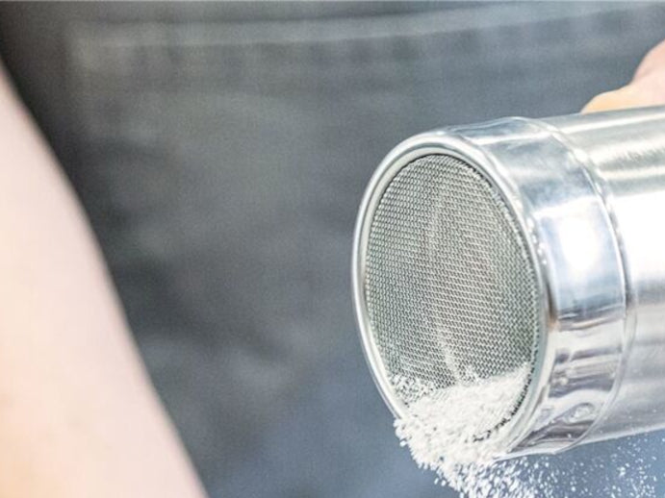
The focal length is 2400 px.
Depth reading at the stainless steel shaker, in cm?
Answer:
44.7 centimeters
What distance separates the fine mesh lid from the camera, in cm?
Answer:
48.3 centimeters
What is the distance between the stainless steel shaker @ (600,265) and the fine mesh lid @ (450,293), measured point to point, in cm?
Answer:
4.6 centimeters
